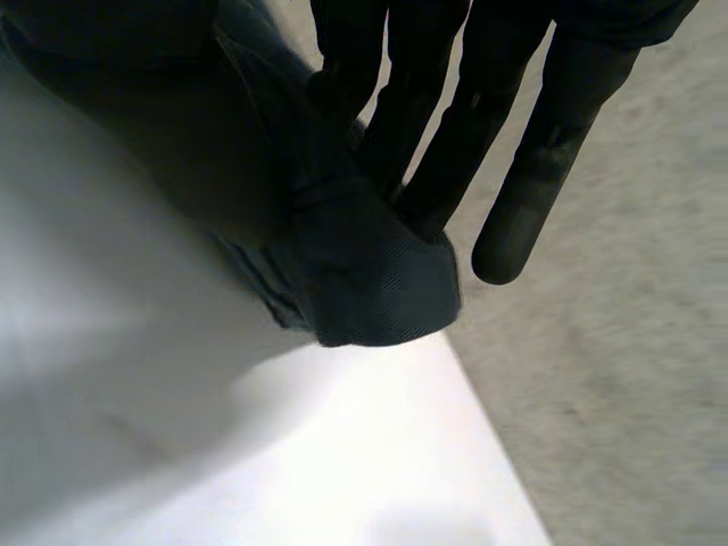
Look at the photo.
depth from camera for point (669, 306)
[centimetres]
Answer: About 53.7 centimetres
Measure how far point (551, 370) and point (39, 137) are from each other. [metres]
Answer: About 0.601 metres
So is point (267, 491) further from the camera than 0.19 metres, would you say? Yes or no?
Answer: Yes
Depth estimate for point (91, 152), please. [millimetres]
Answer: About 280 millimetres
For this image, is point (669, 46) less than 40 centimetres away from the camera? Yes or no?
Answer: No
